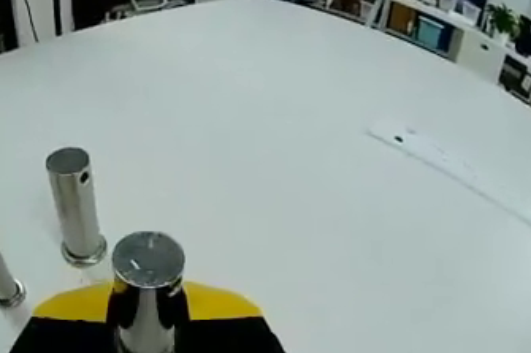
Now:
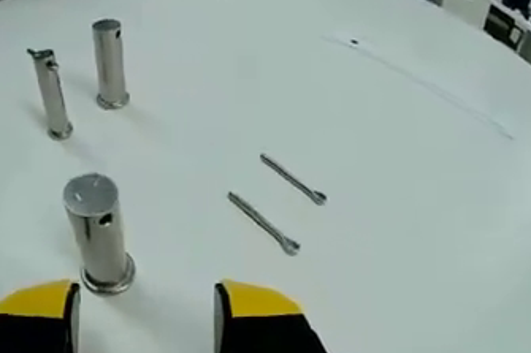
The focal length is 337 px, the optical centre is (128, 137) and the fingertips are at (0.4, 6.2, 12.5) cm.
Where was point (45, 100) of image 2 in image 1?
out of view
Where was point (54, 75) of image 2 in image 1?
out of view
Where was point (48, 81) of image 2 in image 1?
out of view
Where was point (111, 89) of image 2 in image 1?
[81, 238]
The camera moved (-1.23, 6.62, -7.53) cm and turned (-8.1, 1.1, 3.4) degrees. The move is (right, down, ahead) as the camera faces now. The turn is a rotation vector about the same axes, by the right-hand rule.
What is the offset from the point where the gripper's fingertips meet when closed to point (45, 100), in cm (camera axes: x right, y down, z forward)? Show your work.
Same point in image 1: out of view, so can't triangulate
Depth ≈ 21.3 cm
Right of the camera ≈ -5.4 cm
Down from the camera ≈ -2.4 cm
From the fingertips = (right, down, depth) - fingertips = (-5.4, -2.4, 21.3) - (0.4, 6.2, 12.5) = (-5.8, -8.6, 8.8) cm
Between the fingers? no
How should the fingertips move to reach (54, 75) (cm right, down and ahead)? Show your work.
Same point in image 1: out of view, so can't triangulate
Depth ≈ 20.0 cm
Right of the camera ≈ -4.5 cm
Down from the camera ≈ -3.8 cm
From the fingertips = (right, down, depth) - fingertips = (-4.5, -3.8, 20.0) - (0.4, 6.2, 12.5) = (-4.9, -10.0, 7.5) cm
Between the fingers? no
